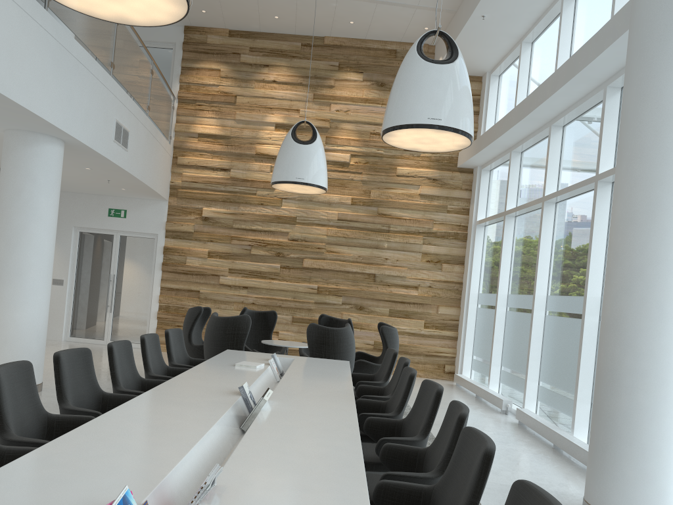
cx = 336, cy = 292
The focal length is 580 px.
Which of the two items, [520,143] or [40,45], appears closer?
[40,45]

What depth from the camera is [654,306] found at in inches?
169

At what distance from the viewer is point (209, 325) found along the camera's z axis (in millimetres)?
7746

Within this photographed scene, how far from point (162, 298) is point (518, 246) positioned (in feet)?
23.1

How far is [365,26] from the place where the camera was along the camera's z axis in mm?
11231

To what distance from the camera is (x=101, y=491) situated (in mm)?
2200

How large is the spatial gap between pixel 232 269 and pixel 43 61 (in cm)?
625

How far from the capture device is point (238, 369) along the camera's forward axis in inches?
221

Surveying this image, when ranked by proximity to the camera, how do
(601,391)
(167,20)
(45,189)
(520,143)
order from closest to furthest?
(167,20) < (601,391) < (45,189) < (520,143)

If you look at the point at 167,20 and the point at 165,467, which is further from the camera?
the point at 167,20

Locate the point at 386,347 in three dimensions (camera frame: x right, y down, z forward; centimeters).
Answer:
(74, 81, 866)

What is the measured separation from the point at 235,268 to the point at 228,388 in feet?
24.8

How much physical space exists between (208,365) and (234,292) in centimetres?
634

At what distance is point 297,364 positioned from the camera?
6.35m

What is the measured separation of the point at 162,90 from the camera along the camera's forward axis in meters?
10.8

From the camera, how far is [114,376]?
15.5 feet

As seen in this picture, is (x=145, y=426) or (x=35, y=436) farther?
(x=35, y=436)

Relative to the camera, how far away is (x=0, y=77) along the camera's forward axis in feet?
17.5

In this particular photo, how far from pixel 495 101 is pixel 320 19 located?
3.74 meters

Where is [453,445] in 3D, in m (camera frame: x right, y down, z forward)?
(0.64, 0.84, 3.22)

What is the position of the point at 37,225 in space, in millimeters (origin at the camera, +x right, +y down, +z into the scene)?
(-3537, -801, 6902)

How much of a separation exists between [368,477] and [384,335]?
512 centimetres

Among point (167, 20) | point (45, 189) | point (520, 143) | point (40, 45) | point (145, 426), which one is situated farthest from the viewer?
point (520, 143)
